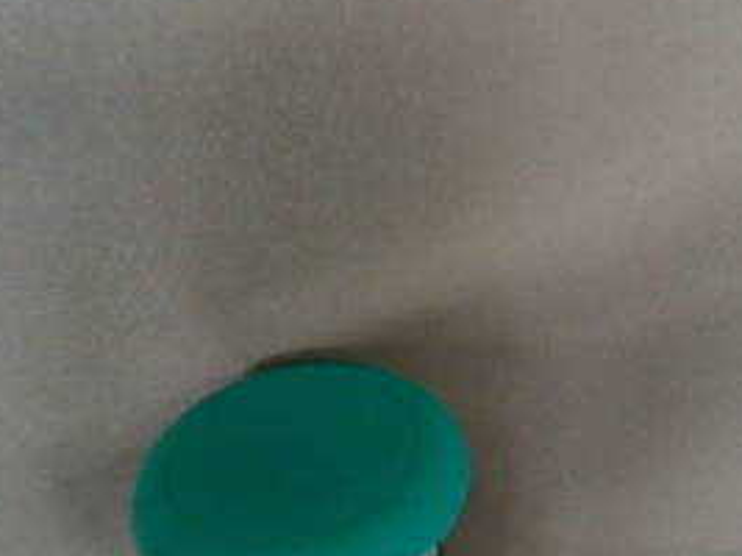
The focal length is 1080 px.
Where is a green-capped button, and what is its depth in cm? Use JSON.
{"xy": [309, 479], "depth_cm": 12.0}
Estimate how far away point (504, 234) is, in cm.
12.9
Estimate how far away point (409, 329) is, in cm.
13.5
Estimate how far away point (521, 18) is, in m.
0.116
